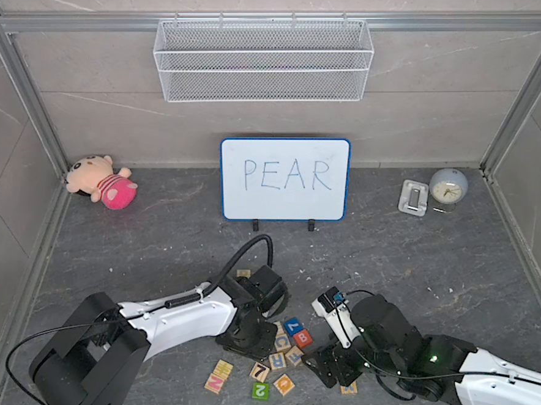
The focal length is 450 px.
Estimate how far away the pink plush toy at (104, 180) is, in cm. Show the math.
True size ≈ 17.3 cm
Opposite edges: (73, 165), (135, 195)
Size in the image = √((135 − 73)² + (195 − 165)²) = 69 px
Depth = focal length × true size ÷ size in the image = 450 × 17.3 ÷ 69 = 112.8 cm
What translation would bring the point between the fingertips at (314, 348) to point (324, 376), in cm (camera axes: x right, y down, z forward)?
0.4, 1.5, -9.3
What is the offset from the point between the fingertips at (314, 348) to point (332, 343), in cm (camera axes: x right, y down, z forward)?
1.7, -3.7, -8.9
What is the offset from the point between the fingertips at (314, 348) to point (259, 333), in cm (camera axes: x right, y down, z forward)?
-10.2, -3.3, -2.3
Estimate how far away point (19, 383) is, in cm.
46.6
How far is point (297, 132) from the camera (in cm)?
119.5
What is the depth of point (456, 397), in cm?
56.8
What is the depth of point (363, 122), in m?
1.17
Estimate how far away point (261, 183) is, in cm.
105.4
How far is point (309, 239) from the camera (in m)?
1.08
